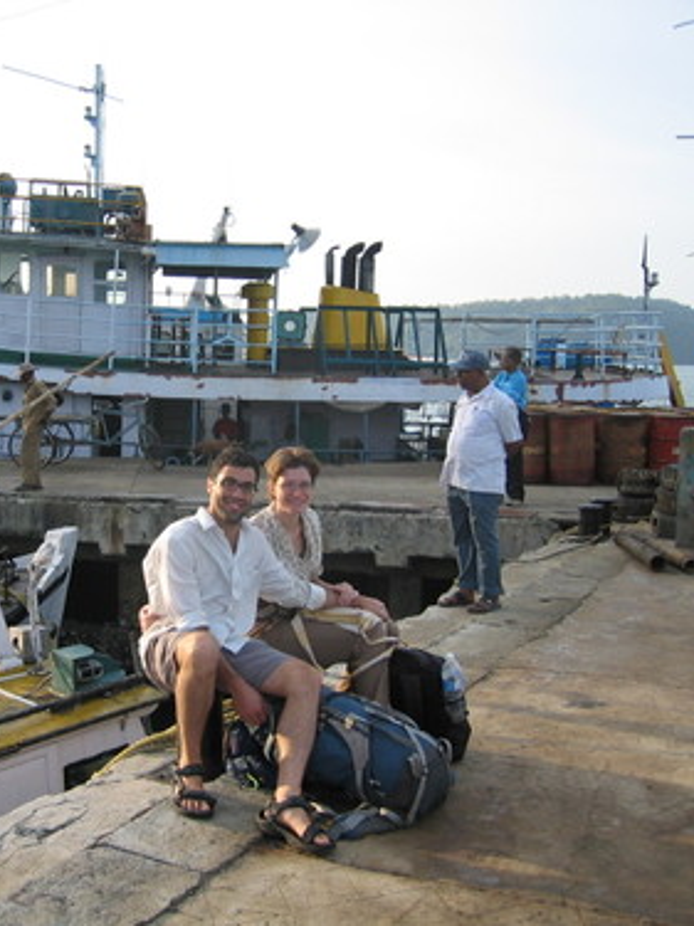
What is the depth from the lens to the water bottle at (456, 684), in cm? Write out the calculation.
Edge pixels: (451, 653), (457, 723)
Actual size across the line of sight ~ 27.9 cm
Size in the image = sqrt((457 - 451)**2 + (723 - 653)**2) = 70 px
Focal length ~ 1030 px
Depth = focal length * actual size / size in the image = 1030 * 27.9 / 70 = 410.5 cm
